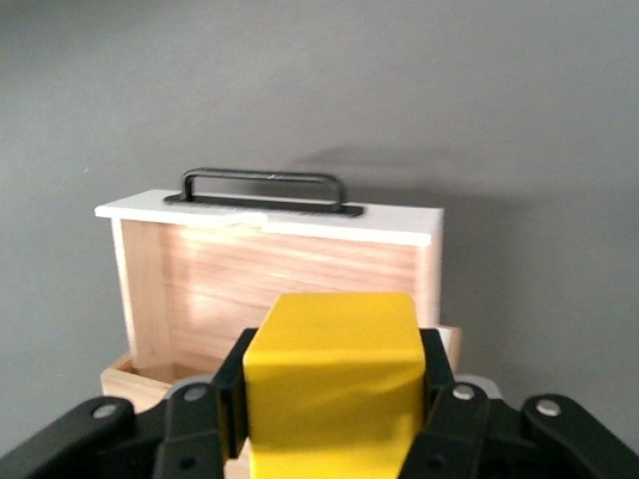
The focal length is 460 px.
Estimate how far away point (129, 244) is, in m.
0.46
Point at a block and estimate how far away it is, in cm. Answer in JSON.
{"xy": [332, 360], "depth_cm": 12.1}
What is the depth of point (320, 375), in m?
0.12
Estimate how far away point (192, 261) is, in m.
0.50
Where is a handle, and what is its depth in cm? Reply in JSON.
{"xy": [338, 196], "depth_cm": 40.1}
